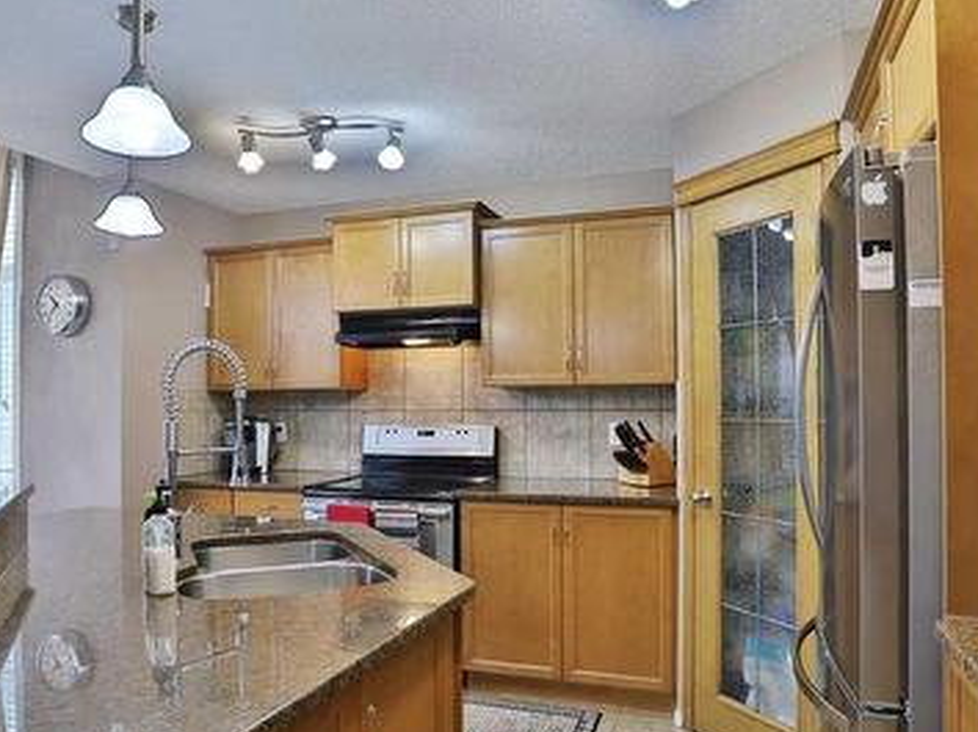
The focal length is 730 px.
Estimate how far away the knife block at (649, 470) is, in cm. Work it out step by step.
Edges: (618, 468), (674, 468)
Physical size ≈ 26.2 cm
Apparent size = 674 − 618 = 56 px
Distance from the camera = focal length × physical size / apparent size = 730 × 26.2 / 56 = 341.5 cm
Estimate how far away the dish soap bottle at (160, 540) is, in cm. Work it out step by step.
Edges: (160, 483), (159, 597)
Physical size ≈ 22.9 cm
Apparent size = √((160 − 159)² + (597 − 483)²) = 114 px
Distance from the camera = focal length × physical size / apparent size = 730 × 22.9 / 114 = 146.6 cm
